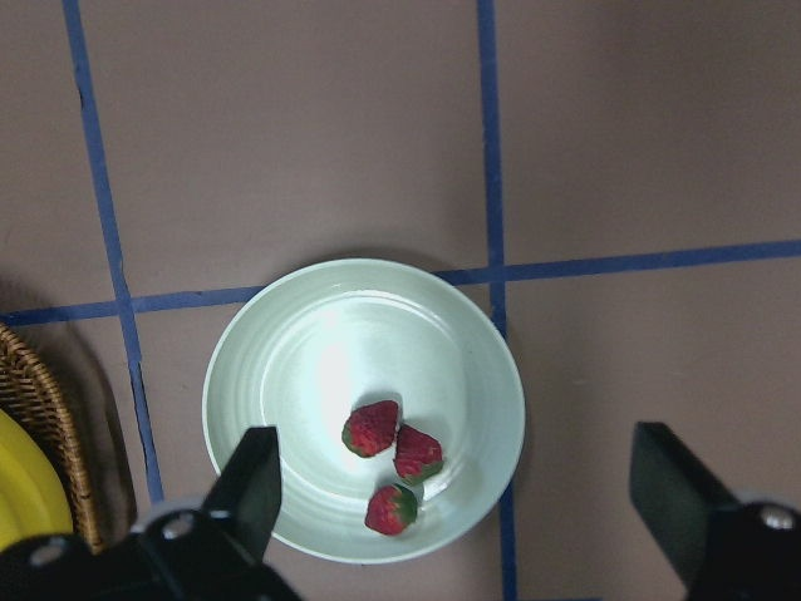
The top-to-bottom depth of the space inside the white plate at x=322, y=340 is 2 cm.
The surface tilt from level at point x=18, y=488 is 11°.
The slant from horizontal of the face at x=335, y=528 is 28°.
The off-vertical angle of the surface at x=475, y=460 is 64°.
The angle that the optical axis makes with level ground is 77°.
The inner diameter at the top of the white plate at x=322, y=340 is 19 cm.
